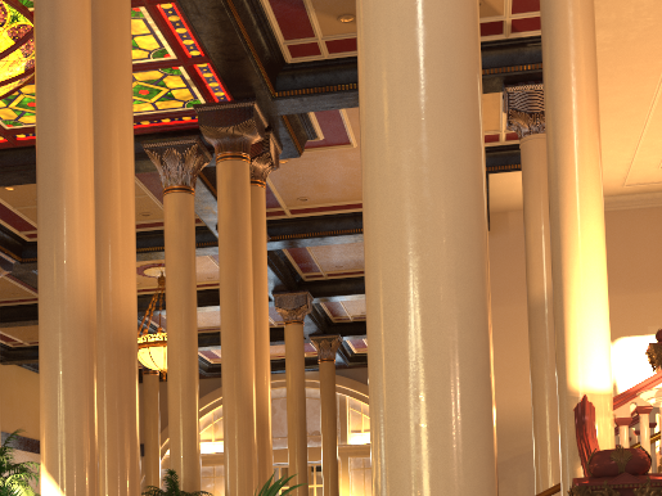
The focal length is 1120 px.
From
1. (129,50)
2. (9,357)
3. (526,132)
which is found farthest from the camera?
(9,357)

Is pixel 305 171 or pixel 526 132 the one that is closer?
pixel 526 132

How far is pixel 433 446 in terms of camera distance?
9.58 feet

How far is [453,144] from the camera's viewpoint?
10.4ft

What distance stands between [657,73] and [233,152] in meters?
4.80

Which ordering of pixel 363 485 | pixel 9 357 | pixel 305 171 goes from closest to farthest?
pixel 305 171
pixel 9 357
pixel 363 485

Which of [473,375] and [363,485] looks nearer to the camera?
[473,375]

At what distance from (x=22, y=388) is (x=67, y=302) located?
68.6 ft

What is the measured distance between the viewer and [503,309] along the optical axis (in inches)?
681

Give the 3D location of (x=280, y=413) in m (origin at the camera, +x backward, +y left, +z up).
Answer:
(-28.65, 1.26, -4.22)

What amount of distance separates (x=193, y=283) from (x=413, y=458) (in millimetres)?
10056

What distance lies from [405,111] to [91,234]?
14.1 ft

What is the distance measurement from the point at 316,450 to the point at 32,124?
16.6 m

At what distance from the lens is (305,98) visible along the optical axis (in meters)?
12.2

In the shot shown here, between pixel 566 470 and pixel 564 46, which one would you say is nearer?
pixel 566 470

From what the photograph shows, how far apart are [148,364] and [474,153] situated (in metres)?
16.3

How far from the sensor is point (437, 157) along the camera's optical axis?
10.3ft

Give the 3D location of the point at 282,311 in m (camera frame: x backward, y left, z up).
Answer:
(-20.25, 0.88, -1.14)

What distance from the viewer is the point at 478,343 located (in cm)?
304

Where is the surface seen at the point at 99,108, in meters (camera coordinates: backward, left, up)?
(-8.06, 1.61, 0.93)

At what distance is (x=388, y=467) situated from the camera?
9.73 ft

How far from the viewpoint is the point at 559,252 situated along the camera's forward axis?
291 inches

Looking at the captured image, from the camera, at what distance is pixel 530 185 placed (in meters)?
11.9
